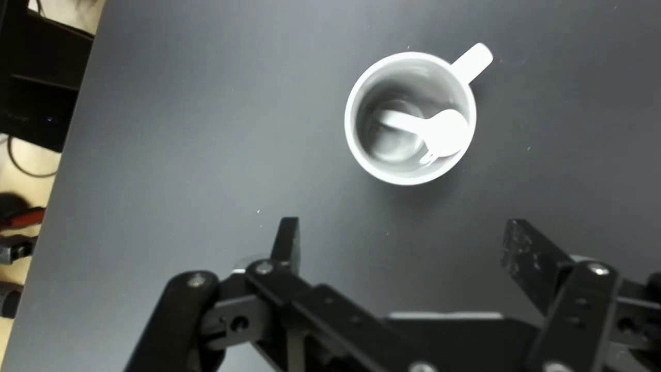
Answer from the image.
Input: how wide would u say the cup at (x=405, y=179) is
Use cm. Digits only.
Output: 8.4
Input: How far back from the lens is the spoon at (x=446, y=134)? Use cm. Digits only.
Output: 25.7
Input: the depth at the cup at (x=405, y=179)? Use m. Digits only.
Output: 0.254
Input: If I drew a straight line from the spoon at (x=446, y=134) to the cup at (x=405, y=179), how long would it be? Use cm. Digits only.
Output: 4.2
